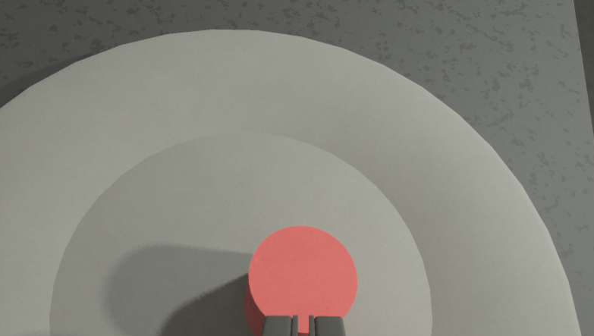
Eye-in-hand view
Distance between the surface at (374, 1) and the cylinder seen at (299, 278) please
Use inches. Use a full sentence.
distance from the surface at (374, 1) to the cylinder seen at (299, 278) is roughly 8.2 inches
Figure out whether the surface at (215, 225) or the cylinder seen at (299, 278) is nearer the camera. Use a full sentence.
When the cylinder seen at (299, 278) and the surface at (215, 225) are compared by distance to the camera, the closer is the cylinder seen at (299, 278).
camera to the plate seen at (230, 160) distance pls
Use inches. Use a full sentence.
From where the picture was taken, the plate seen at (230, 160) is about 9.2 inches away.
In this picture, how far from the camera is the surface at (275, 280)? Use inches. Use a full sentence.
From where the picture was taken, the surface at (275, 280) is about 6.8 inches away.
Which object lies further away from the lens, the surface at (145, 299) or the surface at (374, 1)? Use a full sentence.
When the surface at (145, 299) and the surface at (374, 1) are compared by camera distance, the farther is the surface at (374, 1).
